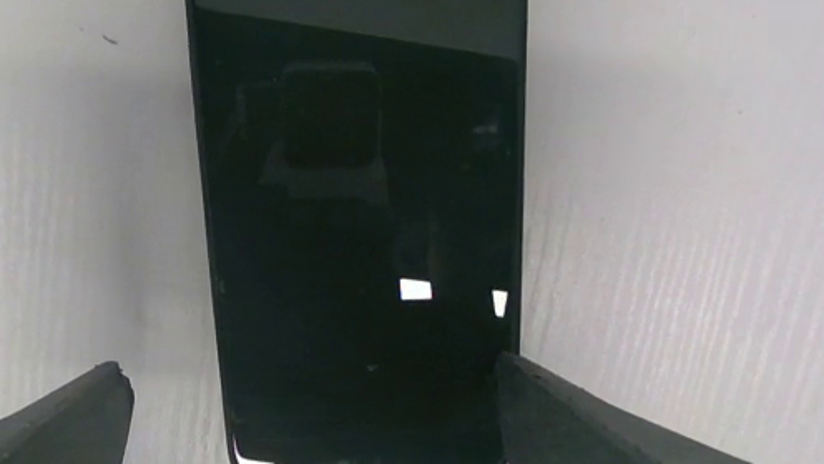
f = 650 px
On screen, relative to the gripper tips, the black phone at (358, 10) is higher.
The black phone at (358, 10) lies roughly 80mm from the fingertips.
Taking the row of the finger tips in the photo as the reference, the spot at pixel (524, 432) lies below it.
